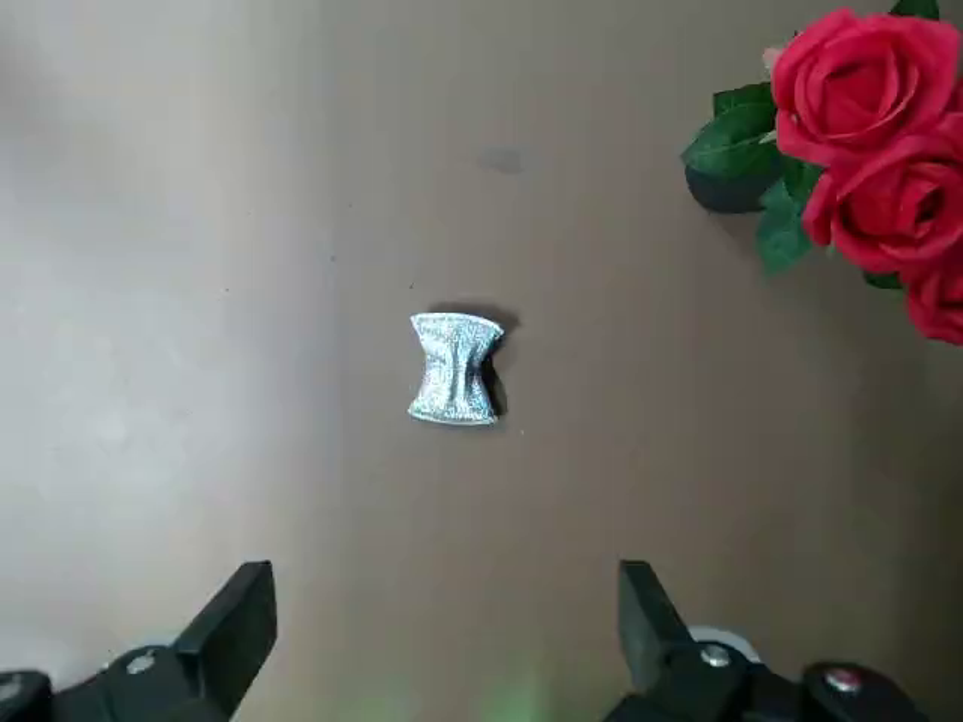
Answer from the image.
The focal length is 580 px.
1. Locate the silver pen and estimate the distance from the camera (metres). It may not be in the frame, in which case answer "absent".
absent
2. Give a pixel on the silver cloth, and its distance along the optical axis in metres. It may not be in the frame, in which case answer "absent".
(455,369), 0.595 metres
